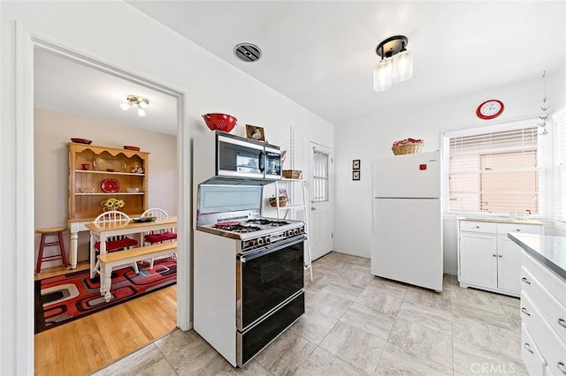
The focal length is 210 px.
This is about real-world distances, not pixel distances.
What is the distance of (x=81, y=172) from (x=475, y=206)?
6.45 m

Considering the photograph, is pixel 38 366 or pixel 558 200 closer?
pixel 38 366

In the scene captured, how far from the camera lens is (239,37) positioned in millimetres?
1893

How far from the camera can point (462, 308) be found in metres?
2.24

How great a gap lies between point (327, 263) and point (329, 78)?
284cm

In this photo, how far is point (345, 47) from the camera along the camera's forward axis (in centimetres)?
201

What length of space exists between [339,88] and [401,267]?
8.35 feet

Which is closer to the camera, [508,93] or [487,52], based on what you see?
[487,52]

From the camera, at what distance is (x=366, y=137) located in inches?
154

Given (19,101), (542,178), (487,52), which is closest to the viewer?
(19,101)

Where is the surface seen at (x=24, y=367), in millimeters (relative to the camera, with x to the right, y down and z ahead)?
(-1450, 1009, 1183)

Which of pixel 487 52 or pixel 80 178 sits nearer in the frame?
pixel 487 52

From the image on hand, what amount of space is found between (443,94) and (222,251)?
3.58 metres

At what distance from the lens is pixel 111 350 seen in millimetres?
1661

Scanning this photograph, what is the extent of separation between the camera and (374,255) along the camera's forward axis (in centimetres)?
303

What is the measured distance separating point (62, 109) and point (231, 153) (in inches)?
143

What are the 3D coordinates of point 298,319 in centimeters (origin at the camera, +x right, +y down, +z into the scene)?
(15, 129, 205)

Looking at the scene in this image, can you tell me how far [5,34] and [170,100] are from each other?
1.98 m

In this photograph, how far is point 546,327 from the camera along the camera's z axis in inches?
42.7

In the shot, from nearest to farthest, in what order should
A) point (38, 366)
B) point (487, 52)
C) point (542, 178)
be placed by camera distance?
1. point (38, 366)
2. point (487, 52)
3. point (542, 178)

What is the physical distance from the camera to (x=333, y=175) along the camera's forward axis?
429cm

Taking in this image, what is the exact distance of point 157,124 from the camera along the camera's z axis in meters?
4.27

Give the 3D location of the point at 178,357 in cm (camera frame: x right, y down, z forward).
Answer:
(-80, 129, 160)
